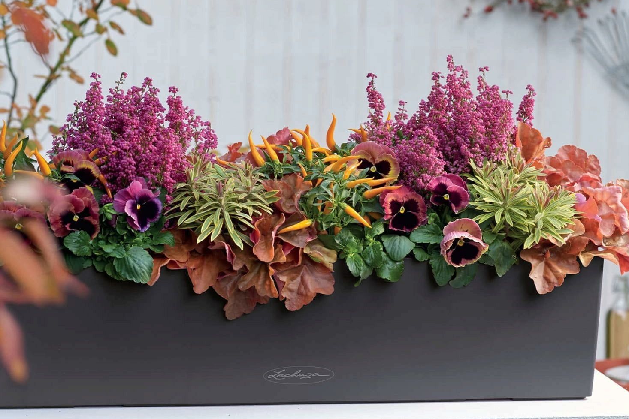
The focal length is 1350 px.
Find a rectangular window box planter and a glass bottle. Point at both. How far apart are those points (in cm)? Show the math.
Rectangular window box planter: pixel (308, 345), depth ≈ 190.3 cm
Glass bottle: pixel (621, 321), depth ≈ 334.1 cm
Offset in the image plane ≈ 78.0 cm
Depth offset = 334.1 - 190.3 = 143.8 cm
Distance = sqrt(offset in the image plane^2 + depth offset^2) = sqrt(78.0^2 + 143.8^2) = 163.6 cm
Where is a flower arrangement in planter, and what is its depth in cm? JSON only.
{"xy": [308, 251], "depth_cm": 187.4}
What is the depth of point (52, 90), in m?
3.409
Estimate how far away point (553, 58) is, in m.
3.589
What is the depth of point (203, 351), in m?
1.888
